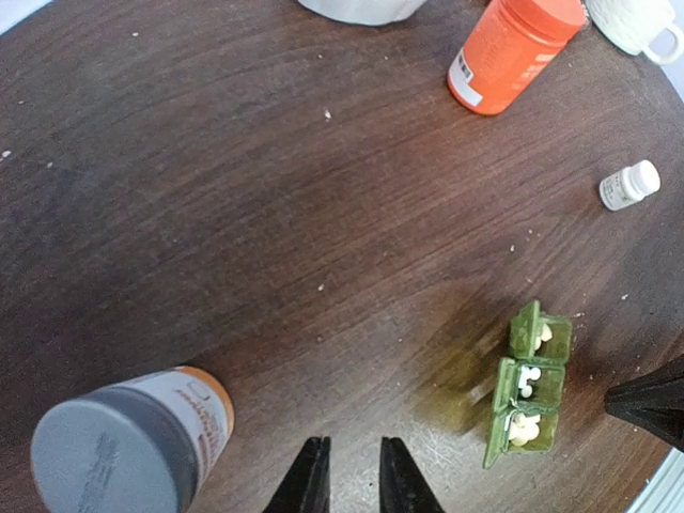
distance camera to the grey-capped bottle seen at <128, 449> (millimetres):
75
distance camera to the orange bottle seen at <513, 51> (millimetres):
175
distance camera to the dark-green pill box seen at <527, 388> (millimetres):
208
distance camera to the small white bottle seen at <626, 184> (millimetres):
221
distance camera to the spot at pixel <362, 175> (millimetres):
218
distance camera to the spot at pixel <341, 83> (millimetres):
228
